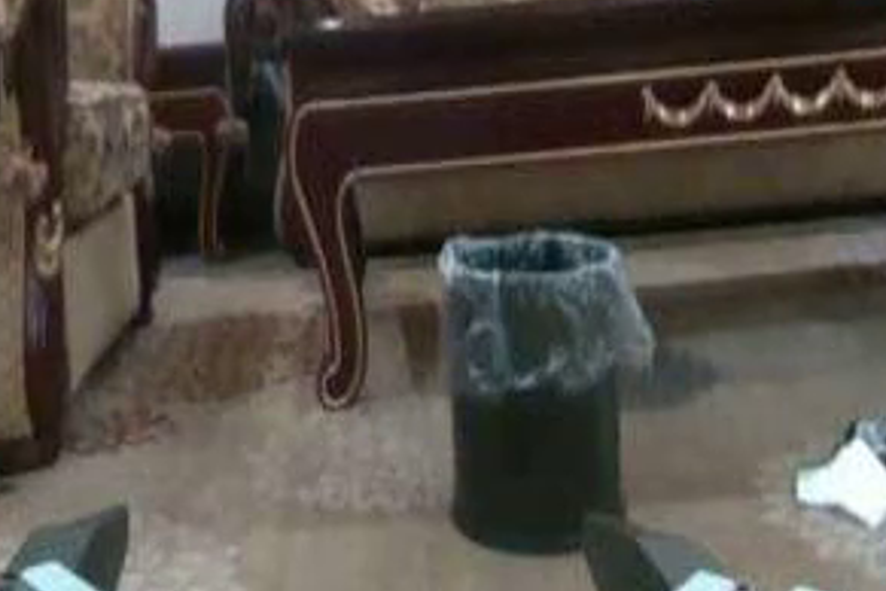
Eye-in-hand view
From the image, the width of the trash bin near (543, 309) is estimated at 0.203 metres.
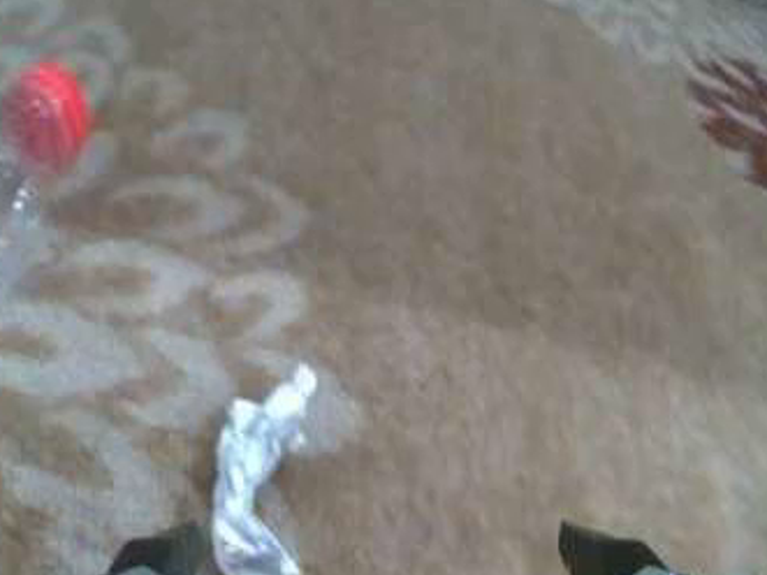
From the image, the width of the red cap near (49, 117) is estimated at 0.033 metres.
